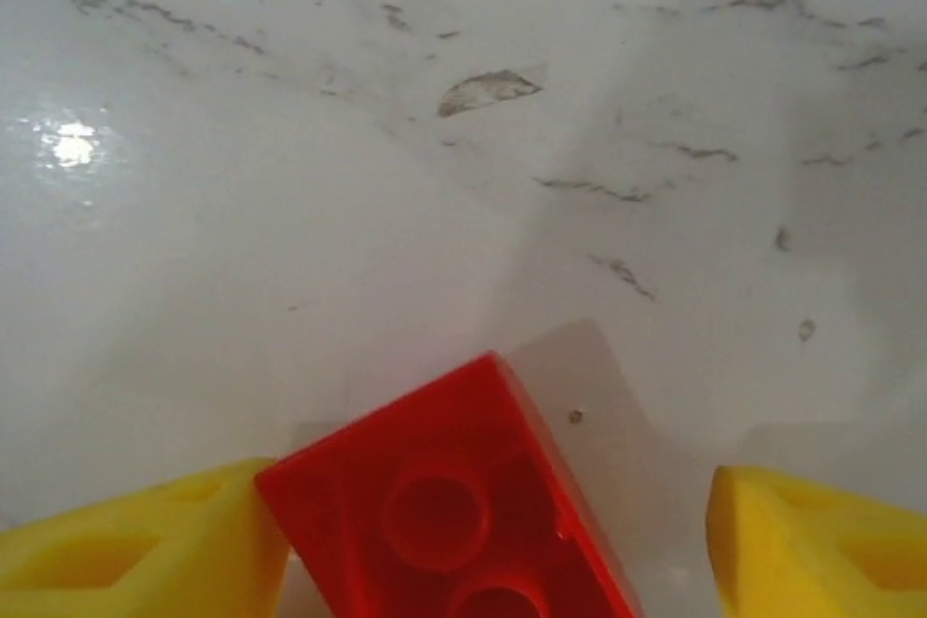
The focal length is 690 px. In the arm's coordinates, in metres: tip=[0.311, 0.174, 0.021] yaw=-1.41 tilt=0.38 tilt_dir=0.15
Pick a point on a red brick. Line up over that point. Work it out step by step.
Red brick: at (462, 516)
Where the gripper would land: (500, 498)
Gap right in the picture ~ -0.004 m
Gap up in the picture ~ 0.002 m
Picture right, in the arm's axes = (cos(yaw), sin(yaw)) = (cos(-1.41), sin(-1.41)) = (0.160, -0.987)
Picture up, in the arm's axes = (-sin(yaw), cos(yaw)) = (0.987, 0.160)
Move = gap right * picture right + gap up * picture up = -0.004 * (0.160, -0.987) + 0.002 * (0.987, 0.160) = (0.001, 0.004) m
Target = tip + move = (0.311, 0.174) + (0.001, 0.004) = (0.312, 0.178) m
Length of the move = sqrt(0.001**2 + 0.004**2) = 0.004 m
Lined up already (within 0.02 m)? 0.004 < 0.02, so yes
